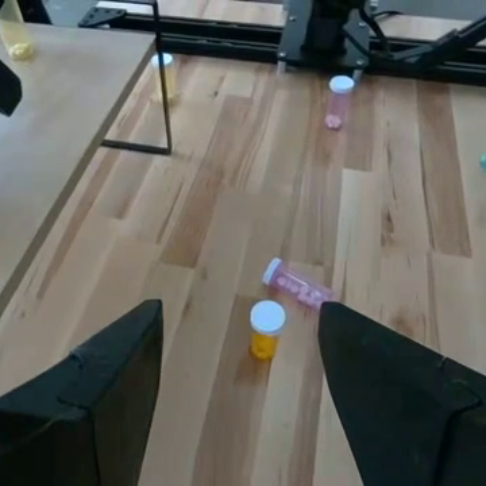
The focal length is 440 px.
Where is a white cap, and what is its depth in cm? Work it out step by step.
Pixel: (267, 312)
Edges: (250, 313), (284, 322)
Size in the image = sqrt((284 - 250)^2 + (322 - 313)^2) = 35 px
True size ≈ 2.7 cm
Distance from the camera = focal length * true size / size in the image = 440 * 2.7 / 35 = 33.9 cm
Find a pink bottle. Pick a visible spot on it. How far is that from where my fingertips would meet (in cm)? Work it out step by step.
Where the fingertips would meet: pixel (250, 323), depth ≈ 11.0 cm
Pink bottle: pixel (339, 83), depth ≈ 52.2 cm
Forward = object depth - fingertip depth = 52.2 - 11.0 = 41.2 cm
Right of the fingertips ≈ 14.5 cm
Down from the fingertips ≈ -21.5 cm
Straight-line distance = sqrt(forward^2 + right^2 + down^2) = sqrt(41.2^2 + 14.5^2 + (-21.5)^2) = 48.7 cm
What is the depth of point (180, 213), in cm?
48.5
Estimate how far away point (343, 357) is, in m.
0.092
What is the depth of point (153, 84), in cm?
63.8
